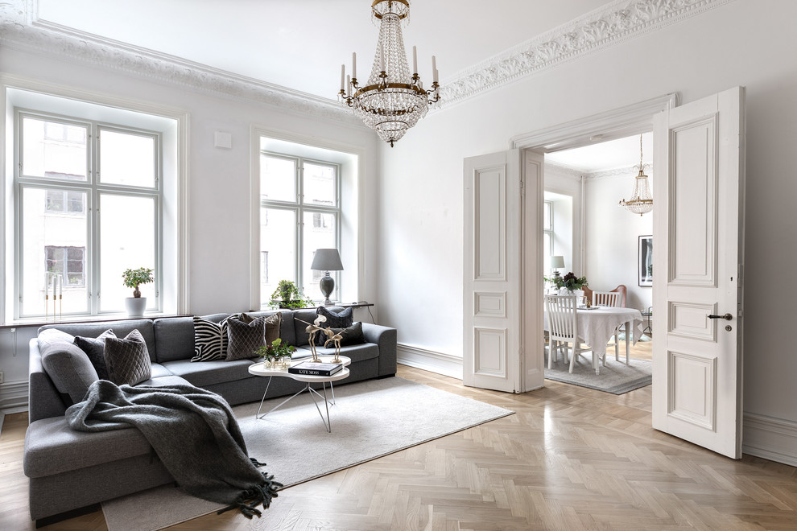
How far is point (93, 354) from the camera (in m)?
3.270
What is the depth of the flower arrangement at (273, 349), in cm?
368.4
